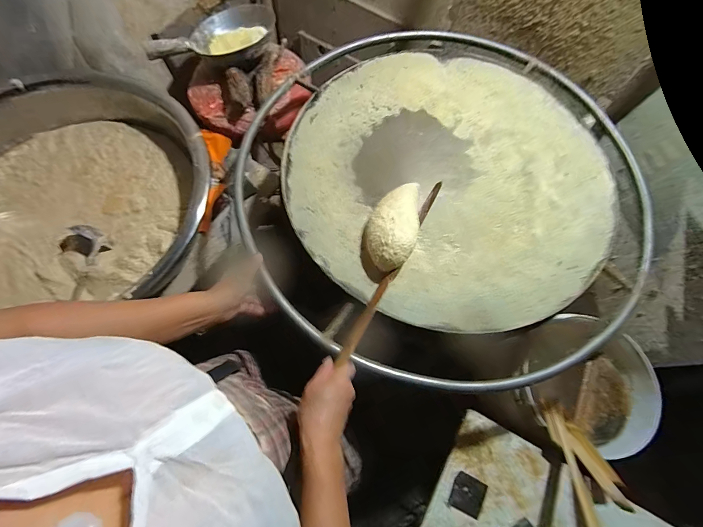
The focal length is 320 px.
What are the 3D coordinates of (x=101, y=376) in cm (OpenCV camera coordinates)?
(-16.7, 7.6, 21.7)

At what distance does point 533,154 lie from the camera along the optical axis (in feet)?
2.132

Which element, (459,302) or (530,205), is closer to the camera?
(459,302)

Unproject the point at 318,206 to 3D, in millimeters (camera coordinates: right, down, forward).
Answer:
(-61, -104, 592)

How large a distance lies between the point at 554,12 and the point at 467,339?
81.5 cm

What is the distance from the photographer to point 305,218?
0.582 meters

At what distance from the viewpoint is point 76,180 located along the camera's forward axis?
28.80 inches

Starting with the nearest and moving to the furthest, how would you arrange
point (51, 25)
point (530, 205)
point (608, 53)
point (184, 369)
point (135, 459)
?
point (135, 459) < point (184, 369) < point (530, 205) < point (51, 25) < point (608, 53)

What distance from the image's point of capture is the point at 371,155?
634mm

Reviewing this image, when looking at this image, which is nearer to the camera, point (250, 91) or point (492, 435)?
point (492, 435)

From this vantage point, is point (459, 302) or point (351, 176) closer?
point (459, 302)

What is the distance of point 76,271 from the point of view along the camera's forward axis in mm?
673

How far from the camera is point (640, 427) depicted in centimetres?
67.3

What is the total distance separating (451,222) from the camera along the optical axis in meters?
0.588

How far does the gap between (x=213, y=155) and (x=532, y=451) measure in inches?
40.00

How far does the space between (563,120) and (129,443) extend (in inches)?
34.17

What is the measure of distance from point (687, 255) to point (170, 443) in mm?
1014

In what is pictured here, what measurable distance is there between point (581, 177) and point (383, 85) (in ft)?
1.469

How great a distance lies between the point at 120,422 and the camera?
20.7 cm

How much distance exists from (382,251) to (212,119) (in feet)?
2.071

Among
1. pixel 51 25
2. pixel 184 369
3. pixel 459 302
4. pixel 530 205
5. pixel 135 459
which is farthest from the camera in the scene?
pixel 51 25

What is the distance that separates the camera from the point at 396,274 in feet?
1.742

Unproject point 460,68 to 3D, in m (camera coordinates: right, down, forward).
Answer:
(0.249, -0.444, 0.737)
